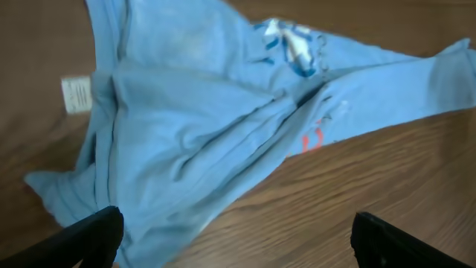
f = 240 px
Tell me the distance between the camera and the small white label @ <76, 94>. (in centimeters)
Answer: about 19.1 centimetres
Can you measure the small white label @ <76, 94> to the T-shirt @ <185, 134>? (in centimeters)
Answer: about 9.1 centimetres
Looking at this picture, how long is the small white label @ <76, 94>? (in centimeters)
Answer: about 2.9 centimetres
